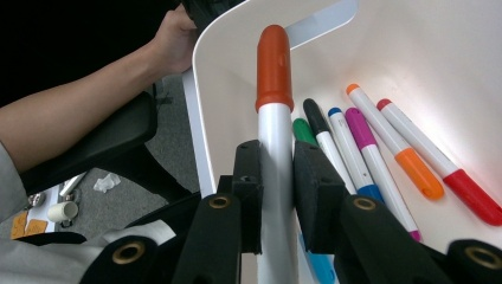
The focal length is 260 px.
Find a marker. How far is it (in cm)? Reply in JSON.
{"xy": [410, 162], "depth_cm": 22.3}
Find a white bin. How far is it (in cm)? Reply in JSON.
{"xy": [416, 49], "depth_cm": 22.8}
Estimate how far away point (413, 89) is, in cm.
25.3
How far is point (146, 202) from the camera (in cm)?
114.6
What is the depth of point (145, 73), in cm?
34.7
